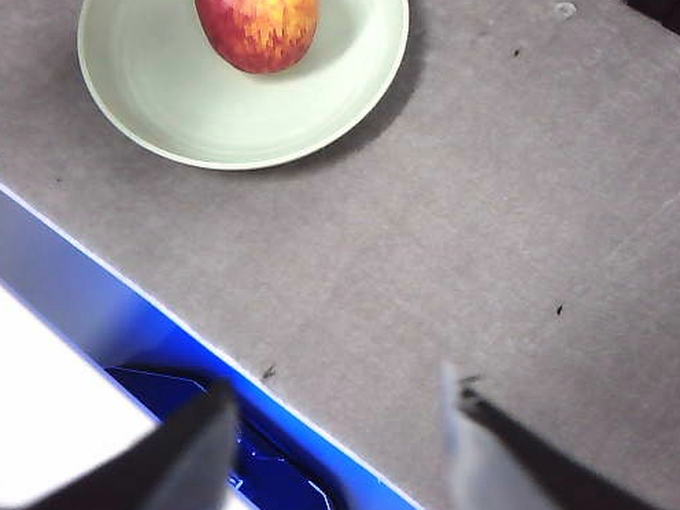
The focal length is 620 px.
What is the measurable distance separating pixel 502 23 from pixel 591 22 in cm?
5.6

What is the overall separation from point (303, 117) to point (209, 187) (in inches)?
2.81

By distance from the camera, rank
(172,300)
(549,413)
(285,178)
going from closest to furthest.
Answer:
1. (549,413)
2. (172,300)
3. (285,178)

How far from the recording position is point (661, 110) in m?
0.375

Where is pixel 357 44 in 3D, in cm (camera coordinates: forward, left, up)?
(39.3, -1.1, 13.2)

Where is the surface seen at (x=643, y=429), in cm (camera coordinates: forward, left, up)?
(31.7, -15.7, -9.0)

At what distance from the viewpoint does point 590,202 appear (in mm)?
358

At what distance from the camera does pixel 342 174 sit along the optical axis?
372mm

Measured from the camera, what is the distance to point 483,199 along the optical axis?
0.362 meters

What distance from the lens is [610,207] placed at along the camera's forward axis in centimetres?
35.6

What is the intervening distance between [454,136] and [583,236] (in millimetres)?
95

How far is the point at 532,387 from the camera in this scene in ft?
1.070

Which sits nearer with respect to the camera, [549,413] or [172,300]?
[549,413]

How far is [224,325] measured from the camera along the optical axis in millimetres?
344

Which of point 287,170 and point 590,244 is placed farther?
point 287,170

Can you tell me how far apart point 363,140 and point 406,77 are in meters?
0.051

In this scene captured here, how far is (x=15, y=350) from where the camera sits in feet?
1.120
